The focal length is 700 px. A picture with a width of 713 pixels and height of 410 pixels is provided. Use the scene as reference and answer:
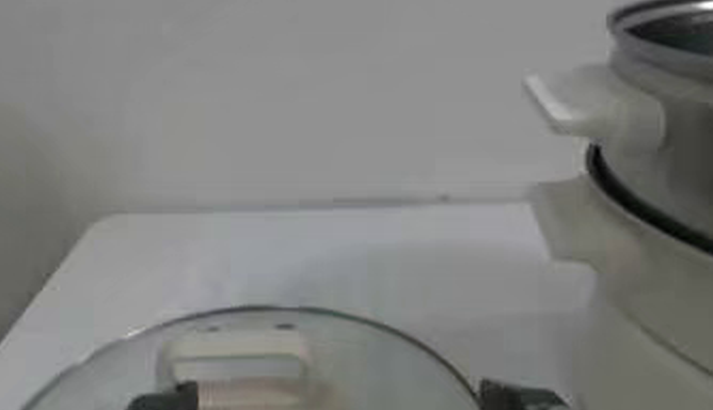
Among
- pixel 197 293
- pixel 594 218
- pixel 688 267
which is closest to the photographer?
pixel 688 267

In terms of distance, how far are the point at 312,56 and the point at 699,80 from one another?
435 mm

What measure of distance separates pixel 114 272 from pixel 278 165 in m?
0.199

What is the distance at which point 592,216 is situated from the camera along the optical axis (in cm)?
34.3

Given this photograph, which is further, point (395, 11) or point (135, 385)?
point (395, 11)

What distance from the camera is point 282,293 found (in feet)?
1.828

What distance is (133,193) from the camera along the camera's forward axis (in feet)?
2.341

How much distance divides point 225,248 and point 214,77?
0.166 metres

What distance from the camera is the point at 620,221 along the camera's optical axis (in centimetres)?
32.4

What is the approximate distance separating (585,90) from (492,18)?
348mm

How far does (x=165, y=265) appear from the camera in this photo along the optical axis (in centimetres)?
60.3

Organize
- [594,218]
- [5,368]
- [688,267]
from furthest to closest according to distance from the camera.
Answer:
[5,368] → [594,218] → [688,267]

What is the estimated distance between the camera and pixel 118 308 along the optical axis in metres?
0.535

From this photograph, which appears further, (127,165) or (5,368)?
(127,165)

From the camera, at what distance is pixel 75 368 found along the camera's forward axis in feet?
1.505

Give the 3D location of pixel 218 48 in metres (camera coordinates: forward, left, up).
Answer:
(0.659, 0.131, 0.147)

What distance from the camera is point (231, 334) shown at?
0.372 meters

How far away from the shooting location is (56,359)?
1.554 feet

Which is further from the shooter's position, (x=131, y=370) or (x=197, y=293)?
(x=197, y=293)

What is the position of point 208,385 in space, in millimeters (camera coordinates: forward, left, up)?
(362, 79, -95)

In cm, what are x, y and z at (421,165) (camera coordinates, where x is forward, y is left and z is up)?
(71.0, -6.3, 3.9)

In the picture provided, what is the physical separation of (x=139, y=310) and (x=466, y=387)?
258mm

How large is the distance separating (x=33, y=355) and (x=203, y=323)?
0.400 feet
